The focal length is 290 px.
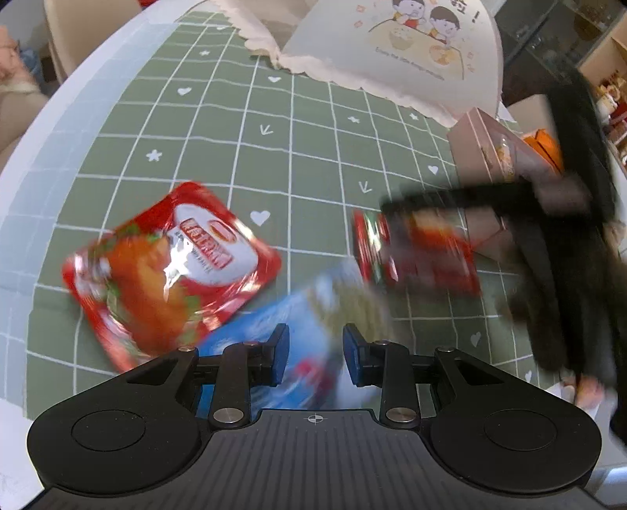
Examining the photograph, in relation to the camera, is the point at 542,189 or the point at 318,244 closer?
the point at 542,189

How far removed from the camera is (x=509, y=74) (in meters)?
1.201

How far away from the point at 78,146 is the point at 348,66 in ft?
1.136

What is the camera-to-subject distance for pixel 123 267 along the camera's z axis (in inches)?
5.93

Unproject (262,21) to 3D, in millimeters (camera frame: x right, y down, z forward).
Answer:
(-84, -389, 358)

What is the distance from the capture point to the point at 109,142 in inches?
8.01

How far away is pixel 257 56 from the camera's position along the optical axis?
319 millimetres

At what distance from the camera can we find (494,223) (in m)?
0.255

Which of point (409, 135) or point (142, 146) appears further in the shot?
point (409, 135)

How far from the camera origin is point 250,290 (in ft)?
0.594

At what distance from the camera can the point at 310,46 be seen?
12.66 inches

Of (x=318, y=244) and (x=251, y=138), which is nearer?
(x=318, y=244)

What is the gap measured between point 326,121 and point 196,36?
0.258m

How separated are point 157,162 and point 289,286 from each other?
0.498 feet

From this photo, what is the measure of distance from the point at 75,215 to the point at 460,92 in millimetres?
519

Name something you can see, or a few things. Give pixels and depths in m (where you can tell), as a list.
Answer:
- pink box [490, 149]: 0.279 m
- blue packet [309, 313]
- red packet [168, 271]
- cartoon-printed food cover [392, 51]: 0.332 m
- green grid tablecloth [274, 165]: 0.246 m

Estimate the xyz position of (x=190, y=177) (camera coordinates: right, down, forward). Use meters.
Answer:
(-0.100, -0.066, 0.215)

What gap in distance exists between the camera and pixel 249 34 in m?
0.335
